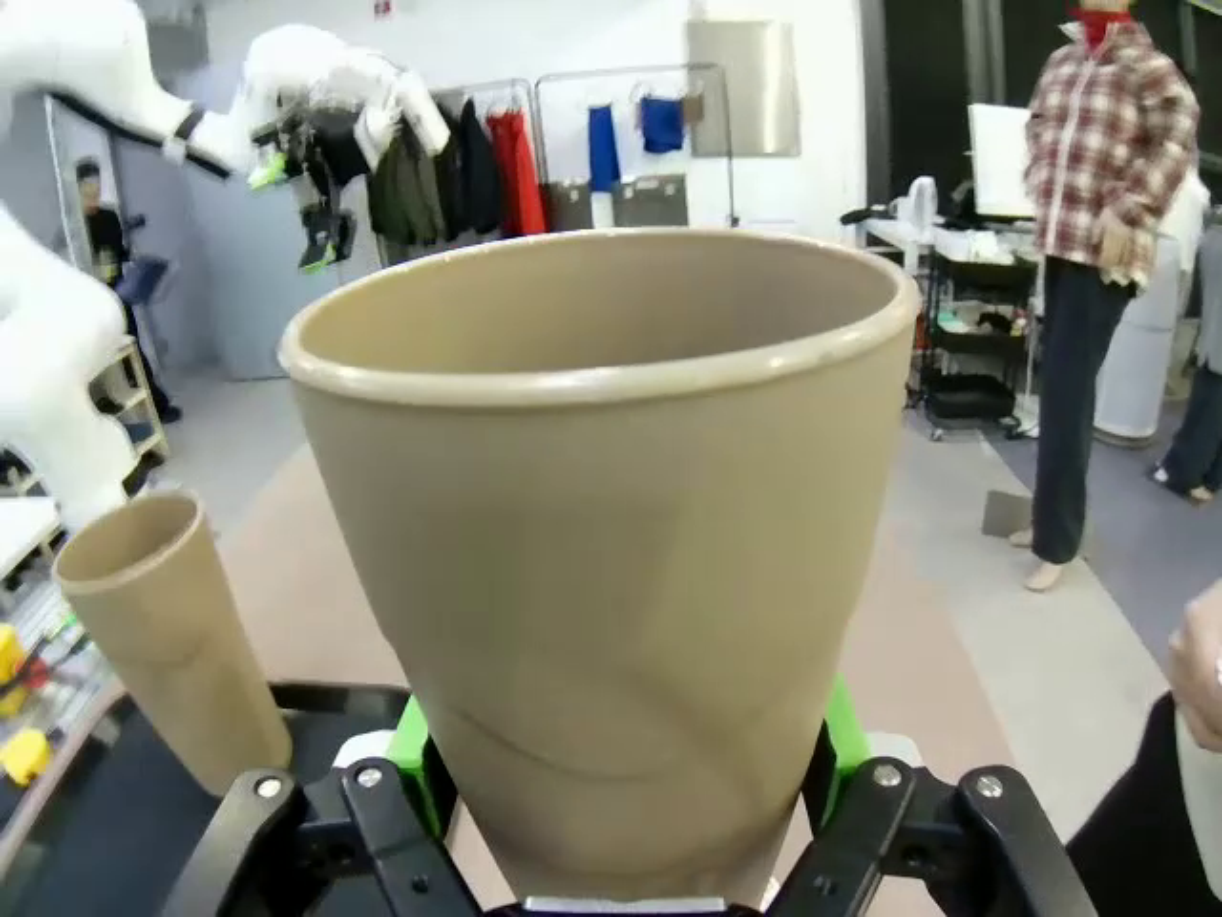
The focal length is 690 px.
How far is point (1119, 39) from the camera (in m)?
1.028
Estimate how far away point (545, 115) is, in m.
3.378
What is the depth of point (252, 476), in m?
2.650
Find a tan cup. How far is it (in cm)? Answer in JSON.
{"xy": [604, 449], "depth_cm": 5.8}
